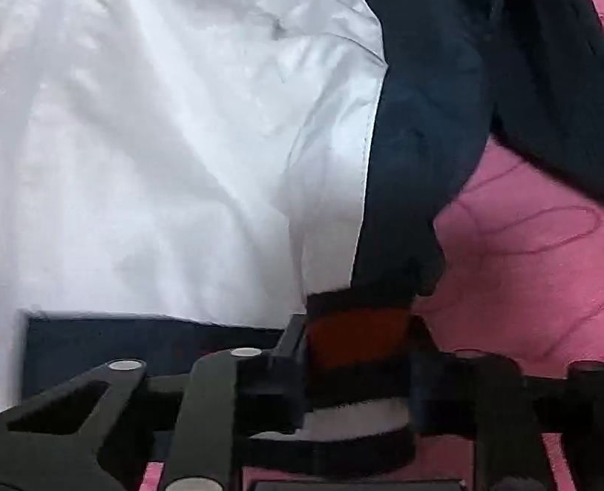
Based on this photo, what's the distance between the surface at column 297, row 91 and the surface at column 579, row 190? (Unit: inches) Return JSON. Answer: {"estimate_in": 5}
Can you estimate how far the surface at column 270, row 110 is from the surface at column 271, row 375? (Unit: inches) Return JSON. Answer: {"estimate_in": 5}
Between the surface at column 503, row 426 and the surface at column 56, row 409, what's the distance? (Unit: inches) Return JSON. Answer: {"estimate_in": 3}
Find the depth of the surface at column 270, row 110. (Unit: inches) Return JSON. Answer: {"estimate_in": 8}
